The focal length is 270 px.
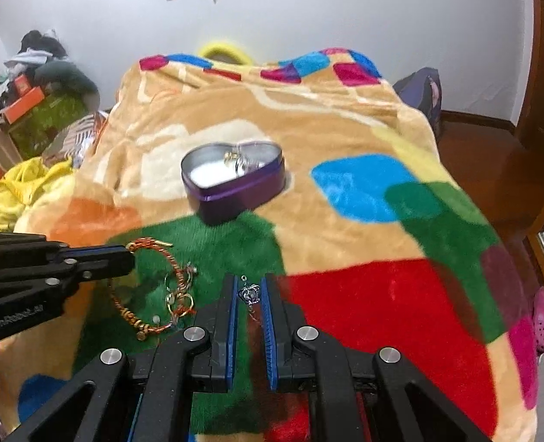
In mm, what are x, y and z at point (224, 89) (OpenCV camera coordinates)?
(-74, -217, 398)

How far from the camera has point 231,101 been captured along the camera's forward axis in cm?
37.1

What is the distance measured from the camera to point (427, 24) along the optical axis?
979mm

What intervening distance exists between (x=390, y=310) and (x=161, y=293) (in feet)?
0.51

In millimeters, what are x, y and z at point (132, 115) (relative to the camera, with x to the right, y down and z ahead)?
(-334, -259, 551)

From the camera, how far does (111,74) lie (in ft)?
4.24

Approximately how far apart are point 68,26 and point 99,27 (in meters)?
0.28

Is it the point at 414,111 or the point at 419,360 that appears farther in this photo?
the point at 414,111

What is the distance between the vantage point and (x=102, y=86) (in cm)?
135.0

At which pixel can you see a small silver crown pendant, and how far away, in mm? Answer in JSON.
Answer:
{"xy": [250, 294], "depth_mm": 142}

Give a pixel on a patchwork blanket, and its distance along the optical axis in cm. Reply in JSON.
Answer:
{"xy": [361, 298], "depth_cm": 15.5}

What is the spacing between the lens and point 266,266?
185 mm

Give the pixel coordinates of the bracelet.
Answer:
(150, 276)

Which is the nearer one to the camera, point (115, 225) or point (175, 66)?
point (115, 225)

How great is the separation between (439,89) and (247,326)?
4.747 ft

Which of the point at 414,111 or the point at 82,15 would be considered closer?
the point at 414,111

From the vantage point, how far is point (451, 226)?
0.20 metres

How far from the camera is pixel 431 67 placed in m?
1.17

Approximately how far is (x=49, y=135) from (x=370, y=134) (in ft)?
5.61

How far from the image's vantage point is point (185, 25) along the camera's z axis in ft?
3.63
